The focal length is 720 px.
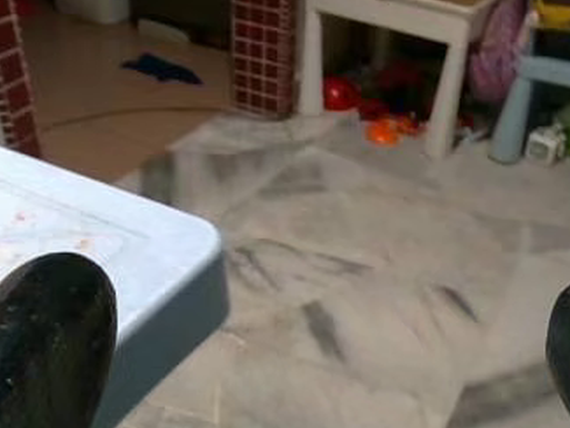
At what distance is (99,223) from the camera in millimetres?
342

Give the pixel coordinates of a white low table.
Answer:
[409, 0]

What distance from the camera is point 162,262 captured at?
0.318 meters

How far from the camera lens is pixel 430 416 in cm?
120.5

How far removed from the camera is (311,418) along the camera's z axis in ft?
3.914

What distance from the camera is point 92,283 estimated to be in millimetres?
92

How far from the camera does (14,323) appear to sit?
75 millimetres

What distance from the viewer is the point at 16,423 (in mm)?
67

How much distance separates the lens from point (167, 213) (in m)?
0.349
